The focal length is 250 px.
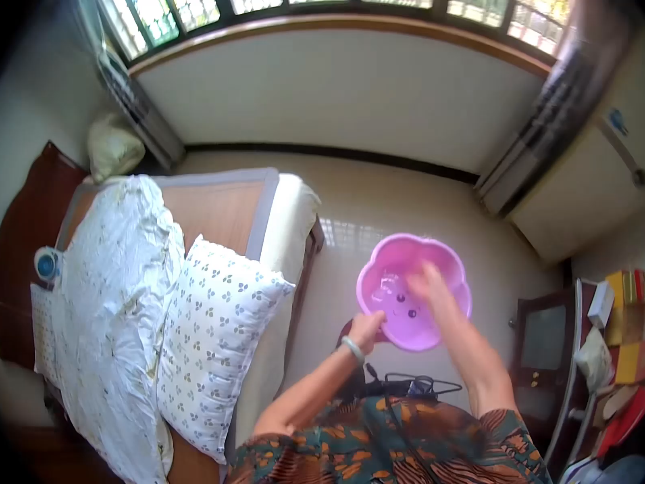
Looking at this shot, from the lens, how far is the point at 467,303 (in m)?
0.476

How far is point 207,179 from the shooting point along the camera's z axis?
3.383 feet

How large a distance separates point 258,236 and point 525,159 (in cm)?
130.0

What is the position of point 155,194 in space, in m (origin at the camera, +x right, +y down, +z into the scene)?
(-0.870, -0.249, 1.051)

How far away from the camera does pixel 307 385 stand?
1.208 ft

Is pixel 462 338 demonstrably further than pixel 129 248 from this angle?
No

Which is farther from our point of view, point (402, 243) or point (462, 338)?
point (402, 243)

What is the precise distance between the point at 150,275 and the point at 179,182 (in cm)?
46.8

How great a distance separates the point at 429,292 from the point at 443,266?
0.368 feet

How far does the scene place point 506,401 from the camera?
232 millimetres

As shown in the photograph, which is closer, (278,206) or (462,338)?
(462,338)

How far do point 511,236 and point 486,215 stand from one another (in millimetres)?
220

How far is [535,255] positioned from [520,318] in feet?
1.457

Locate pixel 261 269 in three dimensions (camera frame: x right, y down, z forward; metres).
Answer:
(-0.179, 0.078, 0.703)

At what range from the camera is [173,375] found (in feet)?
1.916

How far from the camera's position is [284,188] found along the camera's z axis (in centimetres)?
91.0

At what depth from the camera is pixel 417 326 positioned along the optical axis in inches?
21.53

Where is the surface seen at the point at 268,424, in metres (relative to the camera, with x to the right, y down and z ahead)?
(-0.093, 0.291, 0.312)

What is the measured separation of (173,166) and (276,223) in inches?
57.00

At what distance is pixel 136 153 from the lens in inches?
56.98

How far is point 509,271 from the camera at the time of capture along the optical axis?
125.6 centimetres

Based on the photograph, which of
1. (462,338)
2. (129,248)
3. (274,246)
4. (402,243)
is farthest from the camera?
(129,248)

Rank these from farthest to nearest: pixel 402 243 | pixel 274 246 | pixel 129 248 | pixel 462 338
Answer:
pixel 129 248 > pixel 274 246 > pixel 402 243 > pixel 462 338
